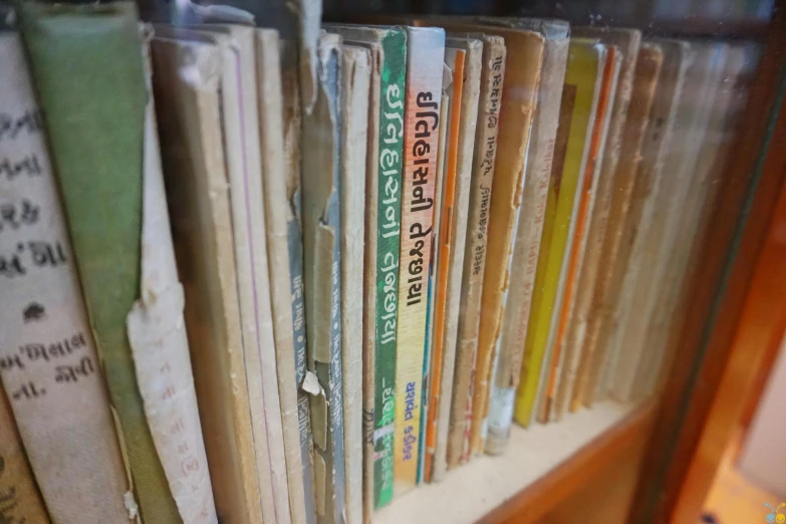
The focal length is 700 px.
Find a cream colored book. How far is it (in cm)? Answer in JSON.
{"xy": [456, 236], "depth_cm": 33.9}
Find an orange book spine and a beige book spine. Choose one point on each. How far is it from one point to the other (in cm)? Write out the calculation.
Orange book spine: at (445, 263), depth ~ 34.3 cm
Beige book spine: at (167, 349), depth ~ 26.4 cm
Offset in the image plane ~ 11.5 cm
Depth offset = 34.3 - 26.4 = 7.9 cm
Distance = sqrt(offset in the image plane**2 + depth offset**2) = sqrt(11.5**2 + 7.9**2) = 14.0 cm
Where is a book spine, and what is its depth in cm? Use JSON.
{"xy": [325, 283], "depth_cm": 29.2}
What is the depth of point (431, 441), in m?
0.394
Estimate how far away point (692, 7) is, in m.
0.397
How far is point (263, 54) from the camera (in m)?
0.241
